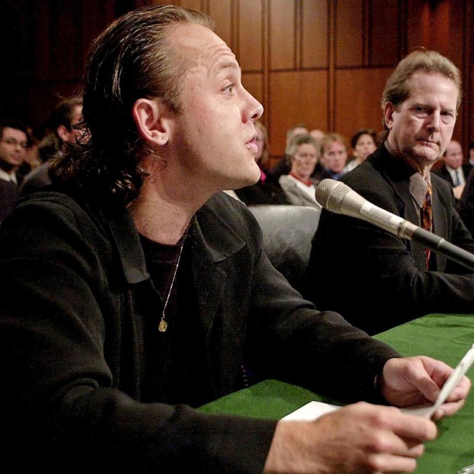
What distance separates the white paper document at 417,411 from the gold chain necklace at 171,286?
[A] 0.8 ft [B] 1.4 ft
-> B
please estimate depth for the silver microphone at 360,207
[A] 3.3 ft [B] 7.3 ft [C] 4.9 ft
-> C
